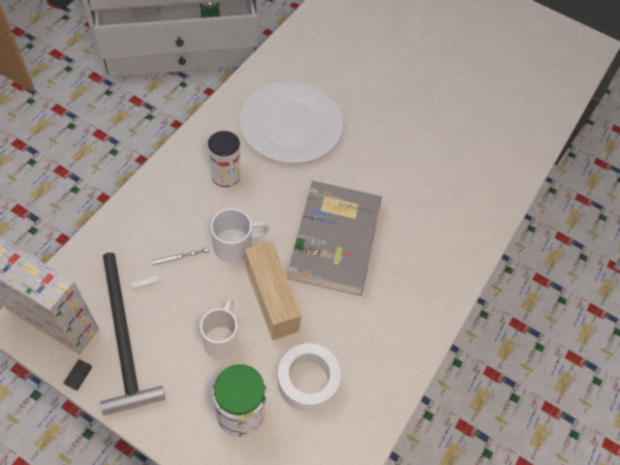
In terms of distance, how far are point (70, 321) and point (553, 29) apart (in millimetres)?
1419

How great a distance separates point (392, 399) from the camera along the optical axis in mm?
1248

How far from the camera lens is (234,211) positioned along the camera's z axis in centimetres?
133.7

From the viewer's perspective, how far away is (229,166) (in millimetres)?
1384

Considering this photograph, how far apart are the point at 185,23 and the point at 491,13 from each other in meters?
0.94

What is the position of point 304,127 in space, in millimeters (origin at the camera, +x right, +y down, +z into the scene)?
(-12, -244, 1548)

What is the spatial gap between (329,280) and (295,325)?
119 millimetres

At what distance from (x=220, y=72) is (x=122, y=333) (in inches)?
55.15

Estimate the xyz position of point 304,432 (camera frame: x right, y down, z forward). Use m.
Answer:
(-0.010, 0.361, 1.206)

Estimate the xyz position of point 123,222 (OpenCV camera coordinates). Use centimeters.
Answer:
(-38.9, -2.1, 139.2)

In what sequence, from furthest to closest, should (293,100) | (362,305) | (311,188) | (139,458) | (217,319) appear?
(139,458)
(293,100)
(311,188)
(362,305)
(217,319)

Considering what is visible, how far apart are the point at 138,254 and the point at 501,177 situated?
82.1 cm

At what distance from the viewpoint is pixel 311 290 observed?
134.8cm

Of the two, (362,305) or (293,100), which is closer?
(362,305)

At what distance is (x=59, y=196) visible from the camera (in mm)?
2108

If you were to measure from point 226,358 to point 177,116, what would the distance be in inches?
49.37

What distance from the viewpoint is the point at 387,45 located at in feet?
5.60

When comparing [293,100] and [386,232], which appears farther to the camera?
[293,100]

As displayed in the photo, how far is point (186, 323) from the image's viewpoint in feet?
4.24

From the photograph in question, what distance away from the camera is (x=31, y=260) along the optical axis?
43.34 inches

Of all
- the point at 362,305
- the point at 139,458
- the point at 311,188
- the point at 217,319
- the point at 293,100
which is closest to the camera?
the point at 217,319

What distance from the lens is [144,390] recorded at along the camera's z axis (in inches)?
47.15

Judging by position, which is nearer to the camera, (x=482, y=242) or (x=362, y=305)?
(x=362, y=305)
